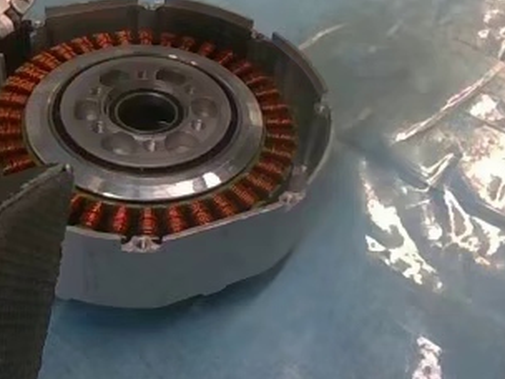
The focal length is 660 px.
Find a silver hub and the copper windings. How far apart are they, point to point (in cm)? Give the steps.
Silver hub: at (148, 112), depth ≈ 17.4 cm
Copper windings: at (276, 150), depth ≈ 16.6 cm
Gap across the image ≈ 3.4 cm
Depth gap = 17.4 − 16.6 = 0.8 cm
Total distance = √(gap across the image² + depth gap²) = √(3.4² + 0.8²) = 3.5 cm
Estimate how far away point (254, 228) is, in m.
0.148
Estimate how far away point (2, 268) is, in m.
0.076
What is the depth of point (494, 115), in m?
0.242
